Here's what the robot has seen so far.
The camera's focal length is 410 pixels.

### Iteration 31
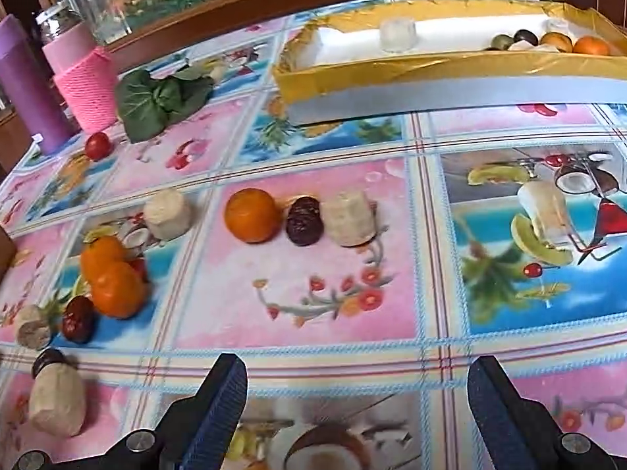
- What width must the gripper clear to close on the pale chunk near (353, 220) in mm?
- roughly 26 millimeters

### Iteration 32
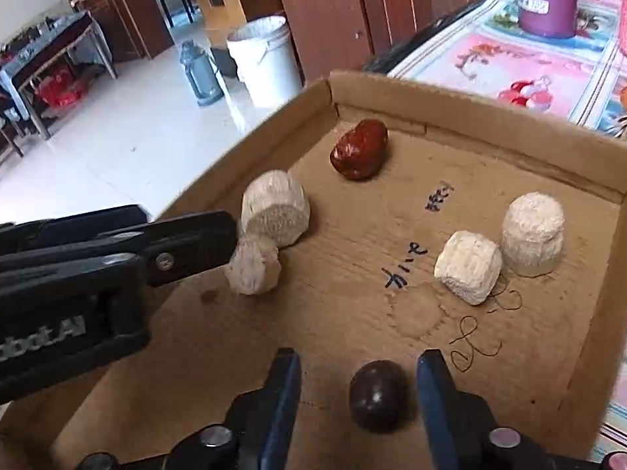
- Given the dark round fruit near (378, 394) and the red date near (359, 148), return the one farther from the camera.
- the red date

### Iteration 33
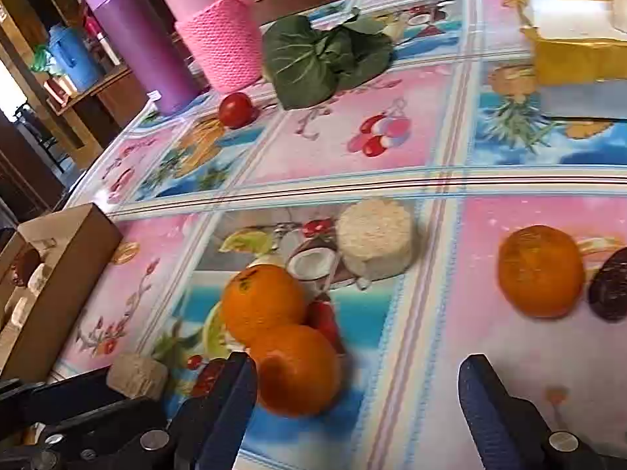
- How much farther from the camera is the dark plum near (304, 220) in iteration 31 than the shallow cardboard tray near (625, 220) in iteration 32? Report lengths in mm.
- 48 millimeters
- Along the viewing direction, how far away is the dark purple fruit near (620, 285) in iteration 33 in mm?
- roughly 113 millimeters
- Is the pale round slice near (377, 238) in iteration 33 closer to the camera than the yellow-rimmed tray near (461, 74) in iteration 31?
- yes
